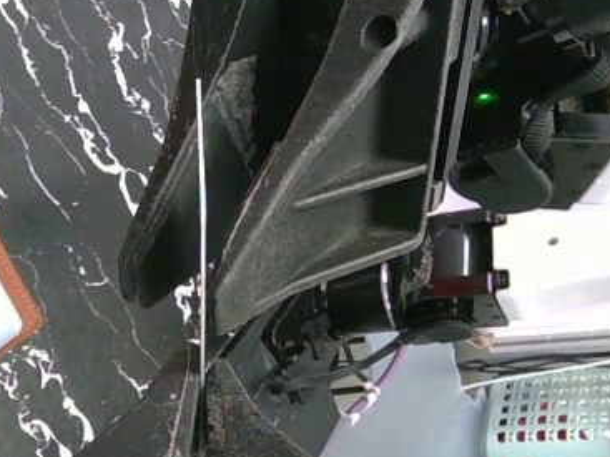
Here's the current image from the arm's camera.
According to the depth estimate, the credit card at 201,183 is one hundred sixty millimetres from the camera.
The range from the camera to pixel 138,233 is one hundred fifty-seven millimetres.
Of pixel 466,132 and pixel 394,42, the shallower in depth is pixel 394,42.
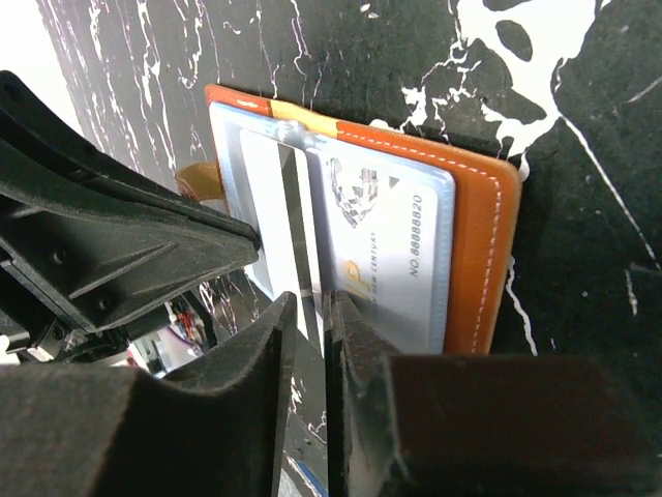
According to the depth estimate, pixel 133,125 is three hundred thirty millimetres from the camera.
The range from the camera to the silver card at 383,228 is one hundred seventeen millimetres.
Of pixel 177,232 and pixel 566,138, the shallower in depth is pixel 566,138.
